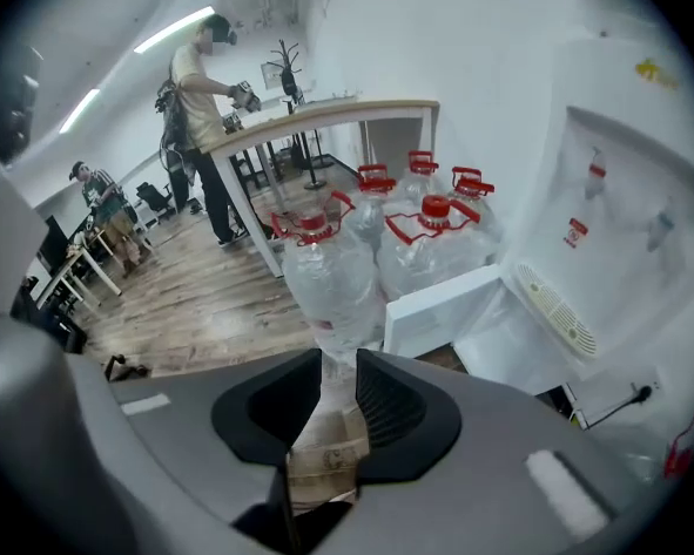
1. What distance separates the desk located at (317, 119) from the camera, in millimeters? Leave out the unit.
534
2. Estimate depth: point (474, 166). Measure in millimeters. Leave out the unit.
523
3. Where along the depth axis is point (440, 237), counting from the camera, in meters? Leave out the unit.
0.367
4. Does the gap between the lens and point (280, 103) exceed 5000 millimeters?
No
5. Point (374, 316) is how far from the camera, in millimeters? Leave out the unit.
568
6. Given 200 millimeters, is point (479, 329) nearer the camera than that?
No
